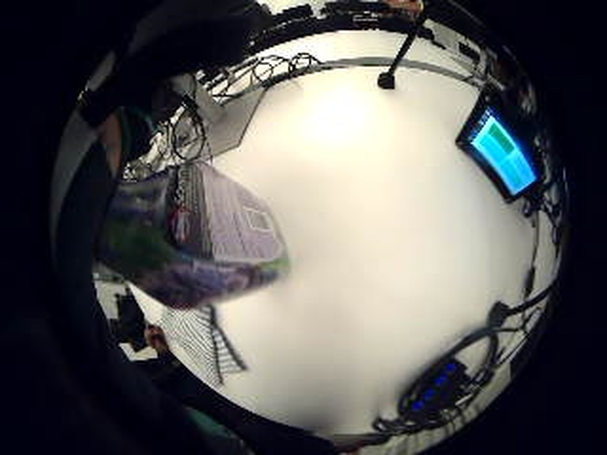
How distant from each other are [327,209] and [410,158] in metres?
0.121

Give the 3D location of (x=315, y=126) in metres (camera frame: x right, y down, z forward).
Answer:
(0.012, -0.142, 0.194)

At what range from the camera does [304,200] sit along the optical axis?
0.170m

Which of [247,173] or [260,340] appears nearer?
[260,340]

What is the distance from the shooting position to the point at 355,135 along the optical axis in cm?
16.9

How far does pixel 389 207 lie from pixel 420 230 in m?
0.040

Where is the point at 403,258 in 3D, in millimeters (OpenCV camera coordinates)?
(94, 39, 122)

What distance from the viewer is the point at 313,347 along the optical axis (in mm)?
124

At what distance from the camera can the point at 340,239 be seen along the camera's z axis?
146mm

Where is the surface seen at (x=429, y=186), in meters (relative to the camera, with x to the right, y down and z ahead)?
(0.136, -0.036, 0.127)

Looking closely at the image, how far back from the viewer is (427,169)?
13.1 centimetres

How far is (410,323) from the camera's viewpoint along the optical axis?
10.2cm

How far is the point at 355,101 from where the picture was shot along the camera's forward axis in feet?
0.607

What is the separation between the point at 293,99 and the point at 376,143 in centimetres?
20.0

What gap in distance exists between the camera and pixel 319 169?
0.568 feet

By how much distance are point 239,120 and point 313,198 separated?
273 mm

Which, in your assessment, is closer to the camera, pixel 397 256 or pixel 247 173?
pixel 397 256

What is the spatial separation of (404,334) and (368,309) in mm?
52

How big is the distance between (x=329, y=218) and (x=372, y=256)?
0.198ft

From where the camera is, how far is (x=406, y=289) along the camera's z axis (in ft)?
0.373

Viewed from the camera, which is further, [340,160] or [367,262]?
[340,160]
